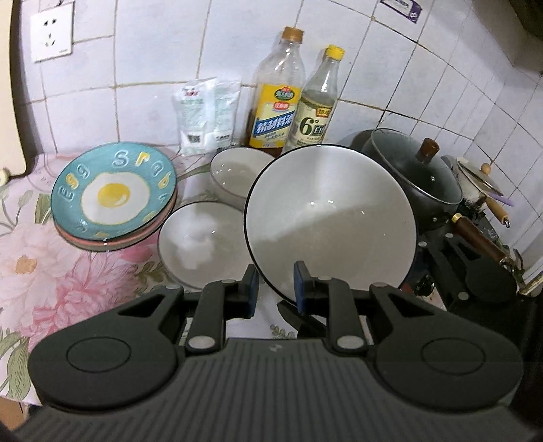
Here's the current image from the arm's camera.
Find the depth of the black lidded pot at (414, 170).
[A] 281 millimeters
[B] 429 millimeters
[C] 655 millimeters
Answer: B
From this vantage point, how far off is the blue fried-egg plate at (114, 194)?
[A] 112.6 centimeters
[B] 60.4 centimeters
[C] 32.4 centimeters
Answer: C
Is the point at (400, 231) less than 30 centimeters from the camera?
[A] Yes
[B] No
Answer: A
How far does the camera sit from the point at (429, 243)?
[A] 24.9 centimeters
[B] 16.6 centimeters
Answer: B
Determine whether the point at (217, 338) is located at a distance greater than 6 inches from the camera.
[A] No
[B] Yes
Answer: A
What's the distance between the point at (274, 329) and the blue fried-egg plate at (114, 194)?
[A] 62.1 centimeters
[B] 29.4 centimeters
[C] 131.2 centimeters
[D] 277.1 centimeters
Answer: B
